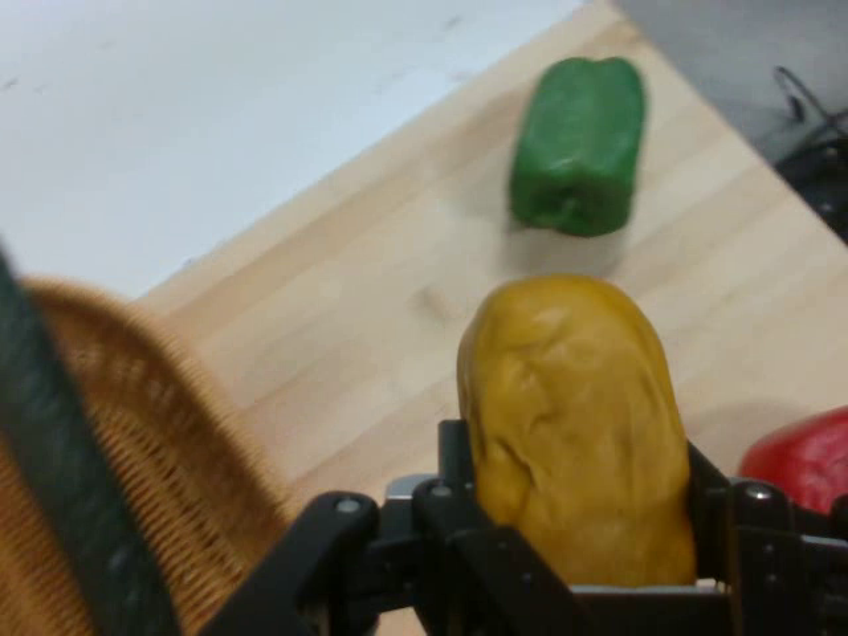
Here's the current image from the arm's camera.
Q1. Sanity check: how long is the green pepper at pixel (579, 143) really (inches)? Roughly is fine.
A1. Roughly 3 in

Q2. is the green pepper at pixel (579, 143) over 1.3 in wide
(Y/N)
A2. Y

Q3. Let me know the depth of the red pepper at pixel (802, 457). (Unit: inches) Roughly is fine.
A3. Roughly 13 in

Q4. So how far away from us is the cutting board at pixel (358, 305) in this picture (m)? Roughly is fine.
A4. Roughly 0.44 m

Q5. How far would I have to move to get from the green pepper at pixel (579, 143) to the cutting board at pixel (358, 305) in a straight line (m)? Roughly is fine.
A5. Roughly 0.15 m

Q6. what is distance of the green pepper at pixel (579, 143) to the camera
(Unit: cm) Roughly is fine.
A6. Roughly 38 cm

